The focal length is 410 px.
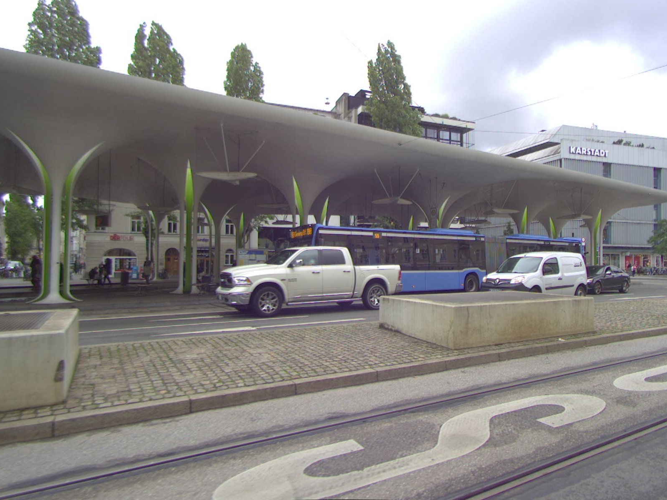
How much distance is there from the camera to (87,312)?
11786 millimetres

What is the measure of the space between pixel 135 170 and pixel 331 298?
23576 millimetres

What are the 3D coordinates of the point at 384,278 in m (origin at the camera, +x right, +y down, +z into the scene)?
(1.63, 0.87, 13.02)

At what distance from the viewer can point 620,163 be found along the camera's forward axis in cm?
6773

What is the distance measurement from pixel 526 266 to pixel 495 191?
60.3 ft

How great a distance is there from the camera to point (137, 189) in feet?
110

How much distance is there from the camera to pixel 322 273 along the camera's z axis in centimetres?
1192

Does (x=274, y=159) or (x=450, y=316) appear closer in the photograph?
(x=450, y=316)

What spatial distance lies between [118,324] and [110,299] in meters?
5.59

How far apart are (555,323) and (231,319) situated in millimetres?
6906

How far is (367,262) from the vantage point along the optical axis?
505 inches

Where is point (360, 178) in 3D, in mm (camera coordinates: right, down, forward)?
(1788, -4479, 26880)

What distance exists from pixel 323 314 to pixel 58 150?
438 inches

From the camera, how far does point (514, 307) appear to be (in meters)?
6.86

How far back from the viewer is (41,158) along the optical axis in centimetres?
1452

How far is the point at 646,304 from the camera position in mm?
11866

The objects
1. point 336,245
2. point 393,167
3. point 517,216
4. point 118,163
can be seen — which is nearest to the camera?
point 336,245

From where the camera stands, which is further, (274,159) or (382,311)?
(274,159)

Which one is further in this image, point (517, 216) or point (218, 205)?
point (517, 216)

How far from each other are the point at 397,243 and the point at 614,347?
43.7ft

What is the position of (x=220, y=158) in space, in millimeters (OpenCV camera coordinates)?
(-5467, -4288, 20198)

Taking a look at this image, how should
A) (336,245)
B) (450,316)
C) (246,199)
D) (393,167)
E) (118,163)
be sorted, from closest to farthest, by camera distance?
(450,316), (336,245), (393,167), (118,163), (246,199)

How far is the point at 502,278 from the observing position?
45.3 ft
